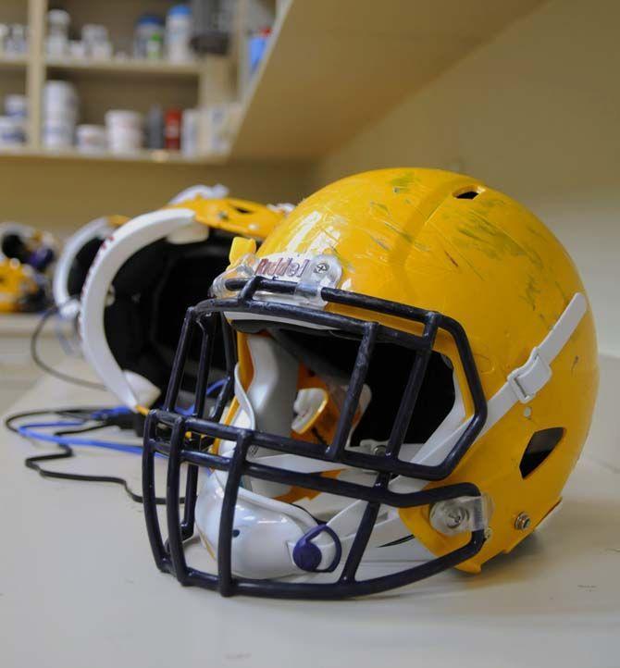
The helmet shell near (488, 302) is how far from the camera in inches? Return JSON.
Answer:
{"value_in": 31.4}
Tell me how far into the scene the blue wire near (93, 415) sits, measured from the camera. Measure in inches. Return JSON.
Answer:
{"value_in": 47.4}
